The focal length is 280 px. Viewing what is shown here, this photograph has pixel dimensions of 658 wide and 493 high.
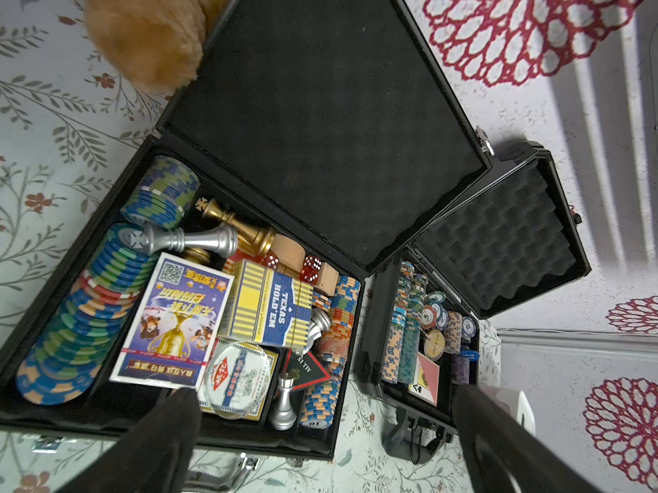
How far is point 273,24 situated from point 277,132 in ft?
0.242

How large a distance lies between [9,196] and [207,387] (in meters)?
0.192

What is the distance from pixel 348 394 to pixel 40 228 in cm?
34.5

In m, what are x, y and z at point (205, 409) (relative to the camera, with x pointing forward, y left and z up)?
(0.238, 0.104, -0.130)

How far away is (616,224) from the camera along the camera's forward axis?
1.435ft

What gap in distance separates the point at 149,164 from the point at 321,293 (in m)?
0.200

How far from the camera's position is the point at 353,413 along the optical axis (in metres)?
0.364

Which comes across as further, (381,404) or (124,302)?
(381,404)

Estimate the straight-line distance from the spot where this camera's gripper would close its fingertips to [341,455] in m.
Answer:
0.312

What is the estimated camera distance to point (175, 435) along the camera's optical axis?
9.1cm

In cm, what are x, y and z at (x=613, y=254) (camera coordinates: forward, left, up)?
(48.8, -51.5, -1.4)

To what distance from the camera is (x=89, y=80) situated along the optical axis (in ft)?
0.770

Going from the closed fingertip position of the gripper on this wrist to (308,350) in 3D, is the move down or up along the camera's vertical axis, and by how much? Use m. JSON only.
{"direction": "down", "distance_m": 0.055}

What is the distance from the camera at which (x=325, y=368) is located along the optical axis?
0.301m

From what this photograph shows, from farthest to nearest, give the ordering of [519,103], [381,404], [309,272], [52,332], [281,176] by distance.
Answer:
[381,404]
[519,103]
[309,272]
[281,176]
[52,332]

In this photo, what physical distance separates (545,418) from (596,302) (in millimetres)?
323

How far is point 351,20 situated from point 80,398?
0.323 metres

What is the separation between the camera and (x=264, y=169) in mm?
262

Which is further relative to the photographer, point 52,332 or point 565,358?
point 565,358

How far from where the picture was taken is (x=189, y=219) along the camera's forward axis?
25.3cm

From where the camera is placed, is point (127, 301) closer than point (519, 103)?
Yes

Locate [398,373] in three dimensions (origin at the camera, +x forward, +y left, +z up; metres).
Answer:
(0.380, -0.096, -0.164)

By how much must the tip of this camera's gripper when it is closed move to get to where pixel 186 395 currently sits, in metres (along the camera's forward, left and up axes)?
(0.004, 0.052, 0.000)

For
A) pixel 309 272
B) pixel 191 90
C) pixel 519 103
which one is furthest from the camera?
pixel 519 103

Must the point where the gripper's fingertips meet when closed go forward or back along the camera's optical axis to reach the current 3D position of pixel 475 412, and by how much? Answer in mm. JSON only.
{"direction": "back", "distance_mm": 22}

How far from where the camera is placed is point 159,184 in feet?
0.715

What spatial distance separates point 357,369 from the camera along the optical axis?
37.0 centimetres
